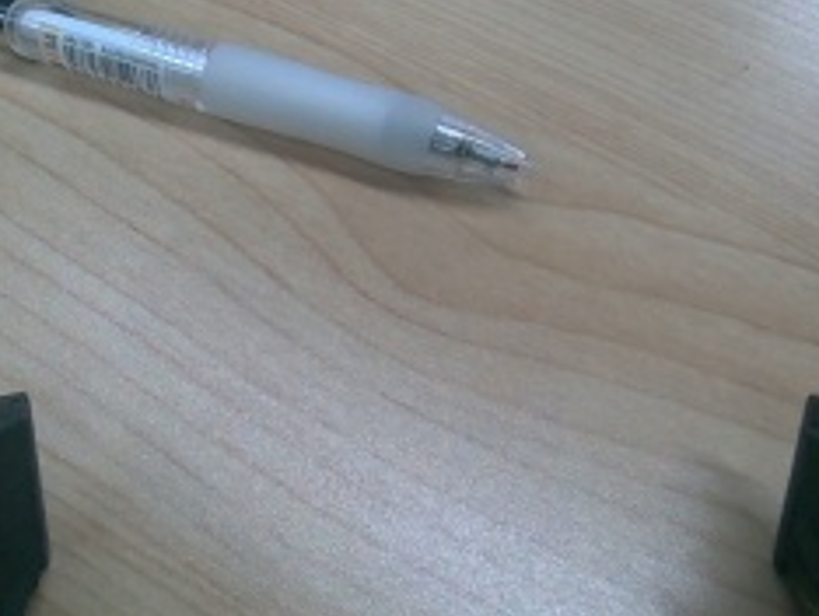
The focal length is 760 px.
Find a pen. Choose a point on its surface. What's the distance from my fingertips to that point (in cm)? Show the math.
Where the fingertips would meet: pixel (401, 421), depth ~ 11.2 cm
Pen: pixel (222, 78), depth ~ 12.3 cm
Ahead = object depth - fingertip depth = 12.3 - 11.2 = 1.1 cm
Right of the fingertips ~ -2.8 cm
Down from the fingertips ~ -5.5 cm
Straight-line distance = sqrt(ahead**2 + right**2 + down**2) = sqrt(1.1**2 + (-2.8)**2 + (-5.5)**2) = 6.3 cm
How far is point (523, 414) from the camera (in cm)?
10.6
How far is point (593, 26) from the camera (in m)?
0.141
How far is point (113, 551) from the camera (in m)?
0.098
